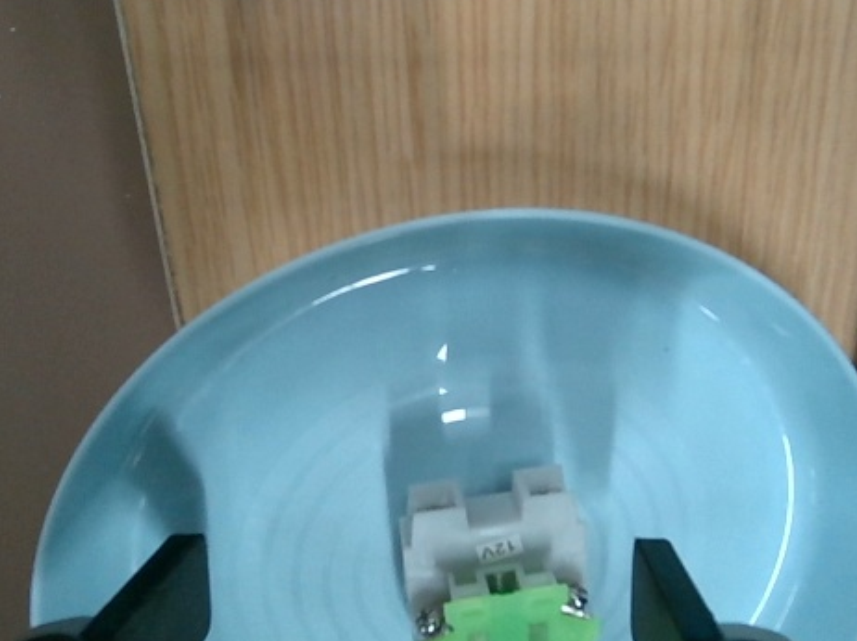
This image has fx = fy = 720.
In which direction, left or right, would the plate seen at (238, 430) travel across the frame if it were brought toward the middle?
Answer:
Right
For someone behind the camera facing the same way, is the plate seen at (238, 430) on their left-hand side?
Answer:
Yes
